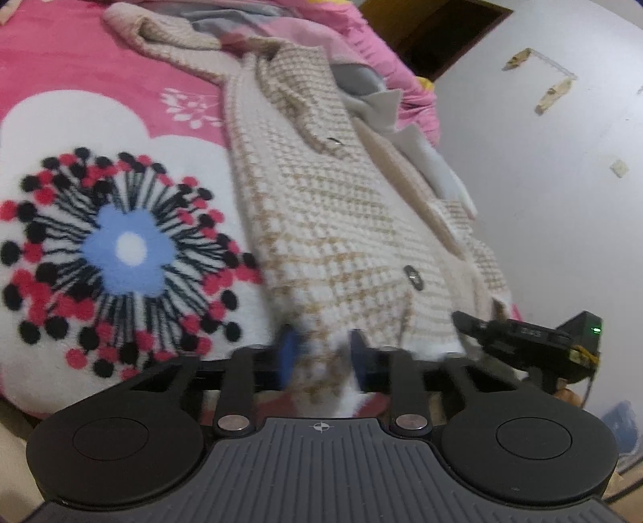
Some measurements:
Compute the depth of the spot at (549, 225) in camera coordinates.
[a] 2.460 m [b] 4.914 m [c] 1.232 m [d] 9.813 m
[c] 1.232 m
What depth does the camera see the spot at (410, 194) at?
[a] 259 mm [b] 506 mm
[b] 506 mm
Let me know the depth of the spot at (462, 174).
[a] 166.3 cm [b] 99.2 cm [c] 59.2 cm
[a] 166.3 cm
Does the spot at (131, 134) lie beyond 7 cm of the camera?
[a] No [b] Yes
[b] Yes
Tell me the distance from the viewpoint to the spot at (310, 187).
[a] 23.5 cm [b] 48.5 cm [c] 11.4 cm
[a] 23.5 cm
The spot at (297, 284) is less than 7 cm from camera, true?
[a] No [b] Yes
[a] No
